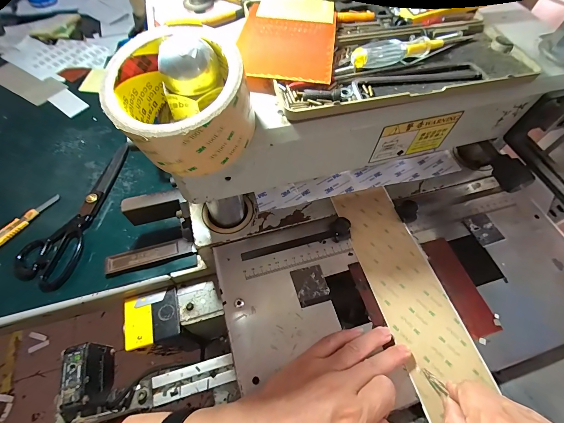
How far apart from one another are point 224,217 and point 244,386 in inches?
7.16

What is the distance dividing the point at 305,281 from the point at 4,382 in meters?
1.552

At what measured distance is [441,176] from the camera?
405 millimetres

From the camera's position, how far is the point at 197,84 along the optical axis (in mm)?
192

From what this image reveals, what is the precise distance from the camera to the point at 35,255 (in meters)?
0.385

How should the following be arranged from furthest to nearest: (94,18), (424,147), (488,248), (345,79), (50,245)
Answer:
(94,18) → (50,245) → (488,248) → (424,147) → (345,79)

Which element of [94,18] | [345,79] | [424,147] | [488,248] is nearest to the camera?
[345,79]

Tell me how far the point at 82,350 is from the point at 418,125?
363 millimetres

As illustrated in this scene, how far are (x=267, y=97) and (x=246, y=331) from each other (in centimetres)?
23.2

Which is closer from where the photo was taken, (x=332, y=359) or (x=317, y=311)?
(x=332, y=359)

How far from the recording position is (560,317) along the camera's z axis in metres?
0.310

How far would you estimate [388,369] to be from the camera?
0.256 metres

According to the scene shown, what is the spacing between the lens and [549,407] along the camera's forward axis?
0.268m

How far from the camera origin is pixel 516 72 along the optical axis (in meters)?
0.260

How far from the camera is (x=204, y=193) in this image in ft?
0.831

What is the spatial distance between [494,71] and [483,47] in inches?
1.68

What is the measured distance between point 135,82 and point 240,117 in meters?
0.084

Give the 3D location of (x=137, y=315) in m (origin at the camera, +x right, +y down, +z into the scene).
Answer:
(-0.199, 0.143, 0.382)

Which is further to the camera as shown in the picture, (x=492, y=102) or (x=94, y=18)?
(x=94, y=18)

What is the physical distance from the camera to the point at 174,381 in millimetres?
332

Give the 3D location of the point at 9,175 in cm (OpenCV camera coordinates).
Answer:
(-49.3, -6.4, 50.2)

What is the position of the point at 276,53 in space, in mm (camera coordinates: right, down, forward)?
(-5, -143, 250)
